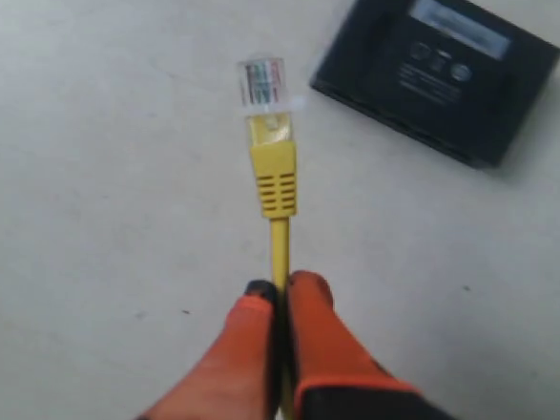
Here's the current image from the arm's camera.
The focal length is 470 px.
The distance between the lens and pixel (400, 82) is 7 in.
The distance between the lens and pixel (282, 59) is 8 in.
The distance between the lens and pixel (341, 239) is 8 in.
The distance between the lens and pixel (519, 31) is 7 in.
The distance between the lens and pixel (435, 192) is 8 in.
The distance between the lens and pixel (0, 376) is 8 in.
